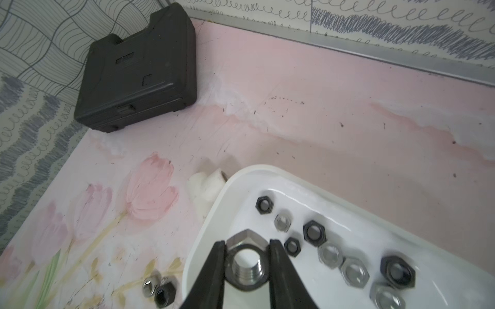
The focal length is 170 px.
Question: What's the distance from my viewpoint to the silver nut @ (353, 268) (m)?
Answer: 0.186 m

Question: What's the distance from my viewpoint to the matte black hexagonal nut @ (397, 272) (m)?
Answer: 0.169 m

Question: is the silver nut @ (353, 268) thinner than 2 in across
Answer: yes

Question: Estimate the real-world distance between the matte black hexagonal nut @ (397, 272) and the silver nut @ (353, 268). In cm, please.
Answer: 3.8 cm

